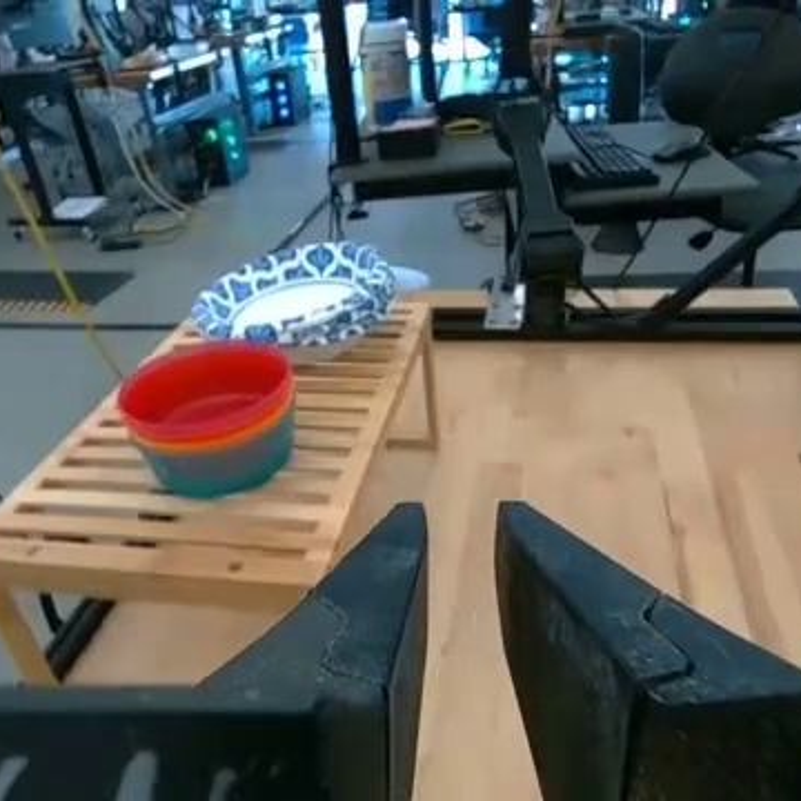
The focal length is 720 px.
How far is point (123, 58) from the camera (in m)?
4.196
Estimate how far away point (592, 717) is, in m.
0.071
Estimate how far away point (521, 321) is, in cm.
100.6
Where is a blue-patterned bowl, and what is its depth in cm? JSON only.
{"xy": [308, 321], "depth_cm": 59.1}
